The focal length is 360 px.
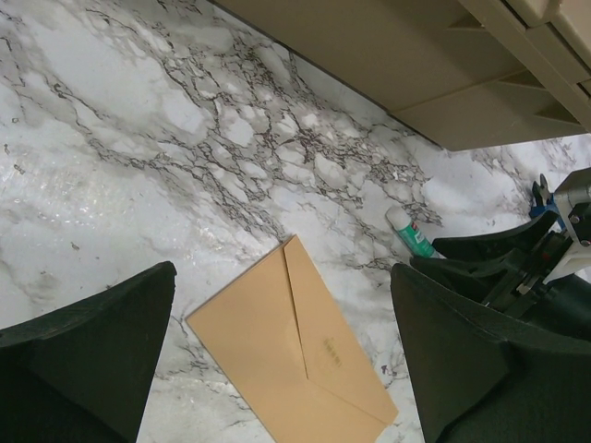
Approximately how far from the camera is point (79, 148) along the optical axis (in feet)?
0.745

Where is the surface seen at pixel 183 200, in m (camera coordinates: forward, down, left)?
(0.261, -0.018, 0.083)

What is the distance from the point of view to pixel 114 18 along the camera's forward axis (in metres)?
0.237

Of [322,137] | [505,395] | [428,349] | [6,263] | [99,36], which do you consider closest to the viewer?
[505,395]

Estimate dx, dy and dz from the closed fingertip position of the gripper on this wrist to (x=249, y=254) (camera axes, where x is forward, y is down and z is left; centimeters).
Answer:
(13.9, 0.4, 3.2)

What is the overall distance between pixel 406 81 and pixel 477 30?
0.308 ft

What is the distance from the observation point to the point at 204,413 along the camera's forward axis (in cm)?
26.8

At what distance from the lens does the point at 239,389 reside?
28.1 cm

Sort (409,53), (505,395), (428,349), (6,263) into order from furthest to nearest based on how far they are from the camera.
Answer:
(409,53), (6,263), (428,349), (505,395)

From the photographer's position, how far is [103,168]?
23.4cm

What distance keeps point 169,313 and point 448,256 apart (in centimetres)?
31.8

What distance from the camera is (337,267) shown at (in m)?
0.333

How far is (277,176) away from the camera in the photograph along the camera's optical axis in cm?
30.1

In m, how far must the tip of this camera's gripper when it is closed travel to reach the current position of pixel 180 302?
0.140

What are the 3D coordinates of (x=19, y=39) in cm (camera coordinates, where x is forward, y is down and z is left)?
(21.2, -11.0, 16.4)

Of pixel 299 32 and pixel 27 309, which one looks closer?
pixel 27 309

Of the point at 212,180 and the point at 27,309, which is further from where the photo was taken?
the point at 212,180

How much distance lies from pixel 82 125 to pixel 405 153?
0.294 meters

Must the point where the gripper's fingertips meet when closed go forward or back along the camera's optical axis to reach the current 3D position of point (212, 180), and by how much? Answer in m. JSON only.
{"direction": "forward", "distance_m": 0.123}

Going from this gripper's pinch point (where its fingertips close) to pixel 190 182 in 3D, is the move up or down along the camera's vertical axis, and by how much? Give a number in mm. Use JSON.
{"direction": "up", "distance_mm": 51}

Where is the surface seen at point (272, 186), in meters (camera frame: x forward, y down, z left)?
(0.299, -0.032, 0.021)

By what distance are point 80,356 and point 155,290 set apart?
1.76 inches

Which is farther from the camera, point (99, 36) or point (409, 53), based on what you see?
point (409, 53)

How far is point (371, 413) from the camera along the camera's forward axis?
35.3 centimetres

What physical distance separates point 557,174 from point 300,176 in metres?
0.477

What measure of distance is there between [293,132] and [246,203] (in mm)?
76

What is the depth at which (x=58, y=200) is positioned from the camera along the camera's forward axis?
0.221 m
